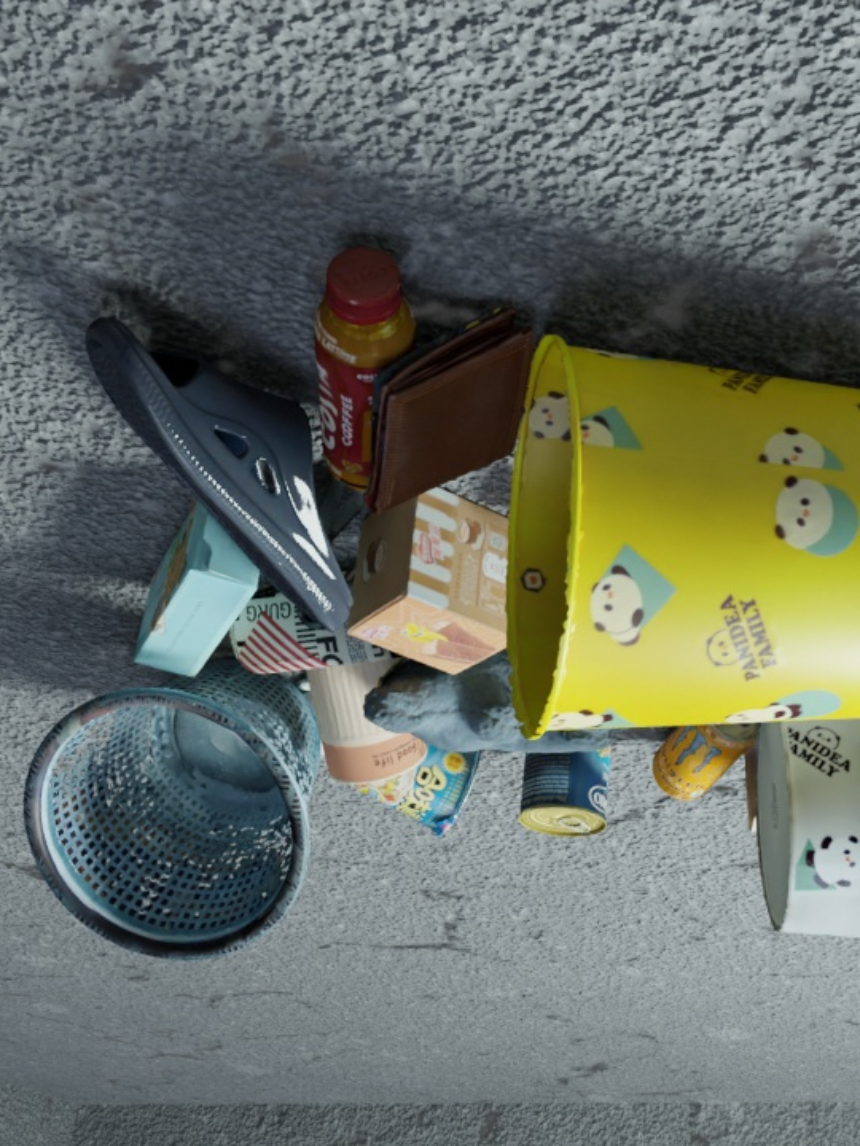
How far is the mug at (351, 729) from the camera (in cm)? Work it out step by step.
Endpoints: (354, 663), (384, 780)
Physical size: about 9.8 cm
Size in pixels = sqrt((384 - 354)^2 + (780 - 663)^2) = 121 px
Focal length: about 1460 px
Depth = focal length * physical size / size in pixels = 1460 * 9.8 / 121 = 118.2 cm
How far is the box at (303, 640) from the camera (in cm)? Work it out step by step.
Endpoints: (260, 589), (387, 659)
Physical size: about 11.2 cm
Size in pixels = sqrt((387 - 260)^2 + (659 - 589)^2) = 145 px
Depth = focal length * physical size / size in pixels = 1460 * 11.2 / 145 = 112.8 cm
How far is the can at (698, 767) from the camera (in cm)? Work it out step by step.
Endpoints: (675, 798), (751, 724)
Physical size: about 9.2 cm
Size in pixels = sqrt((751 - 675)^2 + (798 - 724)^2) = 106 px
Depth = focal length * physical size / size in pixels = 1460 * 9.2 / 106 = 126.7 cm
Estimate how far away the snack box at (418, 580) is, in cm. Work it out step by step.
Endpoints: (441, 488), (442, 671)
Physical size: about 12.8 cm
Size in pixels = sqrt((442 - 441)^2 + (671 - 488)^2) = 183 px
Depth = focal length * physical size / size in pixels = 1460 * 12.8 / 183 = 102.1 cm
